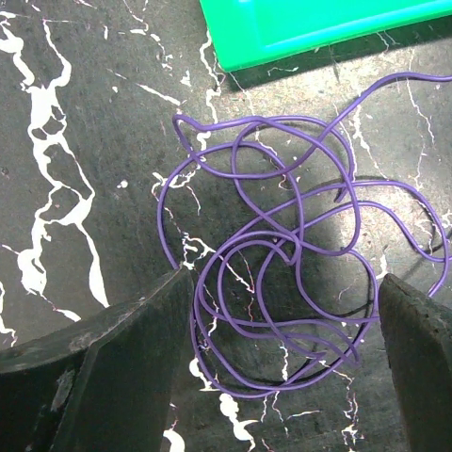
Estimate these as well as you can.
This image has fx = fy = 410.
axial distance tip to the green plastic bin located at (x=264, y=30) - 52 millimeters
